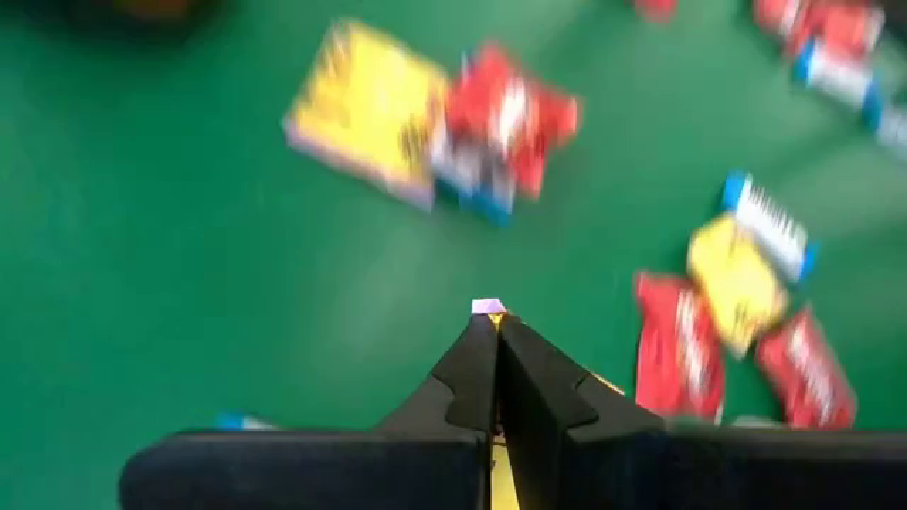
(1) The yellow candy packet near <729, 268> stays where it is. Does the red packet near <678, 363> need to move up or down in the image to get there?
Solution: Up.
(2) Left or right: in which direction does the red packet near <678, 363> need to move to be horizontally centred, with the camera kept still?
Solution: Left.
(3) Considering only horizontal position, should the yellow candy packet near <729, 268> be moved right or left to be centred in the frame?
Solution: Left.
